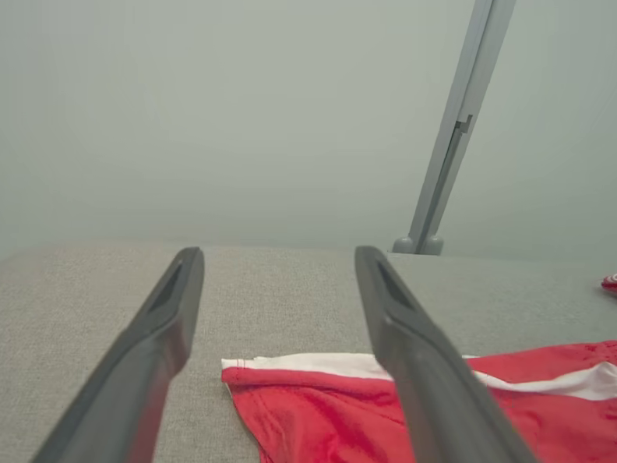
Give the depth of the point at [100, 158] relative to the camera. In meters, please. 0.676
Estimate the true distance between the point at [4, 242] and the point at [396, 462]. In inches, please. 33.9
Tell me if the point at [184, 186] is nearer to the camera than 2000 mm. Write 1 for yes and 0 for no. 1
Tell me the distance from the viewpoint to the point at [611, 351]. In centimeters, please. 30.3
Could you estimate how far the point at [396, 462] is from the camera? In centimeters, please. 23.0
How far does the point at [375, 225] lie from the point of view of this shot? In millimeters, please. 814
